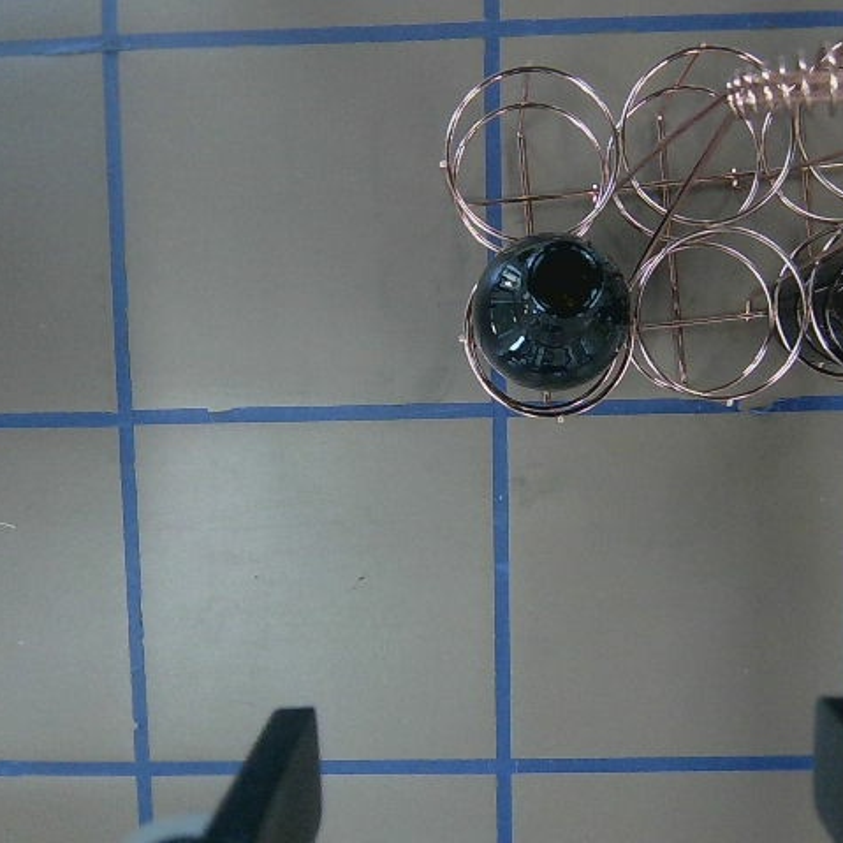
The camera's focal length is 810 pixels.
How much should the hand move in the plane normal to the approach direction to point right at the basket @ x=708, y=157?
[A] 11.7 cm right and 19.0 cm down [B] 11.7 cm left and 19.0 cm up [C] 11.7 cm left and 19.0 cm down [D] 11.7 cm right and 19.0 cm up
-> [D] 11.7 cm right and 19.0 cm up
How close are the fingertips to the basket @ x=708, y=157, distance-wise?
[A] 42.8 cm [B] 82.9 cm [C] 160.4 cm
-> [A] 42.8 cm
